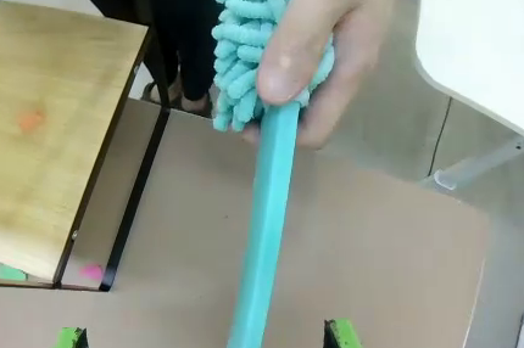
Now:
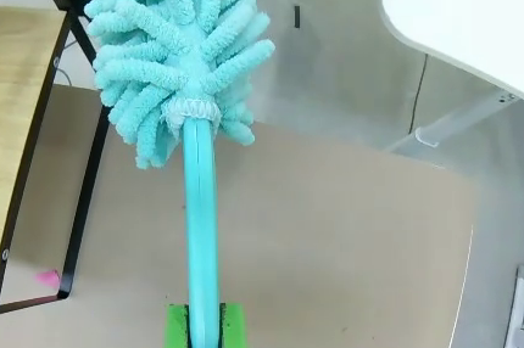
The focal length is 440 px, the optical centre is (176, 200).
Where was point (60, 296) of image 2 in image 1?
[102, 288]
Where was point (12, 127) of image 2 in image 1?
[93, 121]
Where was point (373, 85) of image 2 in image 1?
[396, 128]
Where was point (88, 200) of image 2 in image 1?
[137, 202]
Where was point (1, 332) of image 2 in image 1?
[39, 319]
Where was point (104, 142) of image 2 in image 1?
[156, 152]
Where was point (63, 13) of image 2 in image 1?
[146, 28]
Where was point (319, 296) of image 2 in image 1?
[342, 309]
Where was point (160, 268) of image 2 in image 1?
[198, 271]
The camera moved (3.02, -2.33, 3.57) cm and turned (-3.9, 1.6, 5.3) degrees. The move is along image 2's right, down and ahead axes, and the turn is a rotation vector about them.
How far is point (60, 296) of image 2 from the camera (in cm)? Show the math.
Match in image 1: (102, 288)
Lens distortion: too large to triangulate
Depth by eye ≈ 40.2 cm
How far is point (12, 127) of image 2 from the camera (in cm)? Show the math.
Match in image 1: (93, 121)
Lens distortion: too large to triangulate
Depth by eye ≈ 26.1 cm
